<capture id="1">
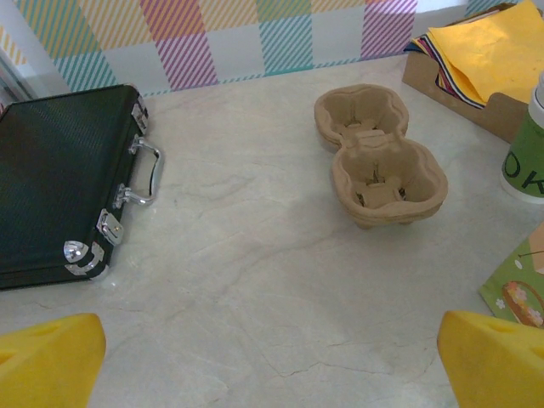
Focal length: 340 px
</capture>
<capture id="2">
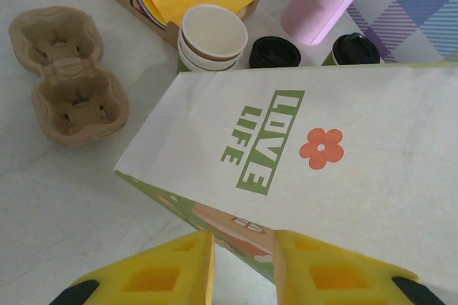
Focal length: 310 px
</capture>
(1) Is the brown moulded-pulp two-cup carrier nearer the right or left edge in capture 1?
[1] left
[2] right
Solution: 2
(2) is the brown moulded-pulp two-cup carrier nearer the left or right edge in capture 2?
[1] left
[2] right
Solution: 1
